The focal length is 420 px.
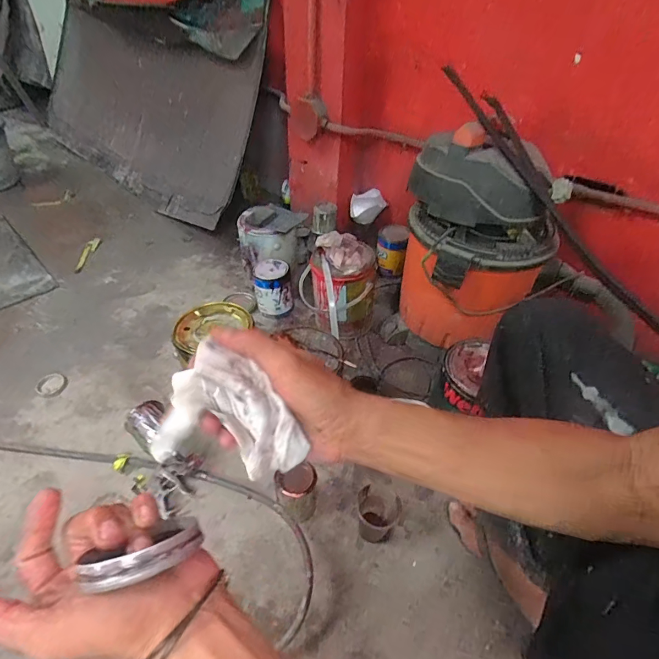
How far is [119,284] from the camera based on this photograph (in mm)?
1299

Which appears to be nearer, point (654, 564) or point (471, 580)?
point (654, 564)

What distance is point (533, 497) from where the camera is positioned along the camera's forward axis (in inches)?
12.79

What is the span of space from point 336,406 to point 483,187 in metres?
0.65

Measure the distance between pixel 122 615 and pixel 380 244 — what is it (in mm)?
1188

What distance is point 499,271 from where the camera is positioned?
840 mm

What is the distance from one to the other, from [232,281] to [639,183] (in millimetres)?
1092

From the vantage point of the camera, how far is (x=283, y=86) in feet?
4.36

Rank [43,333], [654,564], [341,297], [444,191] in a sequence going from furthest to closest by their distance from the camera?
[43,333] > [341,297] > [444,191] > [654,564]

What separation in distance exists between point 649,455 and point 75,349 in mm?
1198

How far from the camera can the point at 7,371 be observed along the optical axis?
1.04 meters

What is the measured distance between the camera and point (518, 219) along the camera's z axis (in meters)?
0.82

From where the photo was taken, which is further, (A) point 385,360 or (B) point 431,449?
(A) point 385,360

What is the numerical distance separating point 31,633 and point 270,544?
21.47 inches

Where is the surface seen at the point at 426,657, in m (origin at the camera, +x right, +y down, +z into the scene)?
(0.149, 0.504, 0.642)

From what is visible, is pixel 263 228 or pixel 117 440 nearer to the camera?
pixel 117 440

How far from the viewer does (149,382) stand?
101.6 cm

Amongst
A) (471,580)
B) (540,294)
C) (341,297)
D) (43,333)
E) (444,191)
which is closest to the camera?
(471,580)

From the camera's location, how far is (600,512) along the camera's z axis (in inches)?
12.63

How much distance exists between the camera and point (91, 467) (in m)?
0.85

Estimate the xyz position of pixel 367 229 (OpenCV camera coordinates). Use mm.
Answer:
(133, -350, 1453)

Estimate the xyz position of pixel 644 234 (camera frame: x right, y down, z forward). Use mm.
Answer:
(717, -216, 950)

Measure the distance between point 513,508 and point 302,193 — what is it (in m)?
1.34
